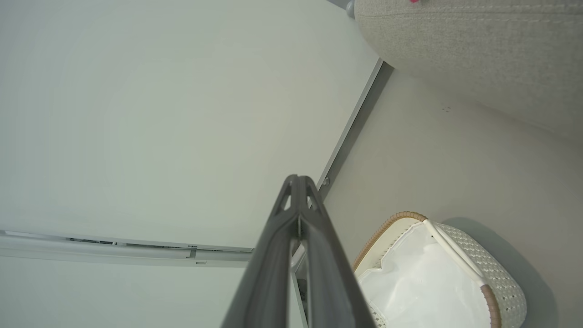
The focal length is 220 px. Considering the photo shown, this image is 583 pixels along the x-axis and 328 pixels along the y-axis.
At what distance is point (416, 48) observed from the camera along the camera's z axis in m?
0.258

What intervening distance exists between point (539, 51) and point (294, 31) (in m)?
0.544

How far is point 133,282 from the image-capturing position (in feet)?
2.257

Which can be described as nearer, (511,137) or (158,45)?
(511,137)

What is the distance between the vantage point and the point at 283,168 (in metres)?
0.802

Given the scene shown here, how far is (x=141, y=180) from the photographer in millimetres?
711

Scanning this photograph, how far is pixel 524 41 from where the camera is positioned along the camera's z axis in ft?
0.476

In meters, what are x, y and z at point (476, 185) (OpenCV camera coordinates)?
(0.359, 0.043, 0.427)

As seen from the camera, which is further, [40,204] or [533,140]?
[40,204]

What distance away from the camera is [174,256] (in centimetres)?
83.3

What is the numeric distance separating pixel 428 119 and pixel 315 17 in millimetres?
388

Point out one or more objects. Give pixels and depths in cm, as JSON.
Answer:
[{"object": "basket", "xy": [494, 273], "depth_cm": 30.0}]

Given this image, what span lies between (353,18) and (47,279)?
1.151 metres

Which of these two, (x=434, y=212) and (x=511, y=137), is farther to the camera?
(x=434, y=212)

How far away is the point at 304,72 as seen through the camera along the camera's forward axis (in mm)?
643

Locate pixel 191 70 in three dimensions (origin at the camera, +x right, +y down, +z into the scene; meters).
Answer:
(-0.260, -0.243, 0.582)

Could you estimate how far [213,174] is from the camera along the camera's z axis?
75.9 cm

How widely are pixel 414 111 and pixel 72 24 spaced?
0.847 meters
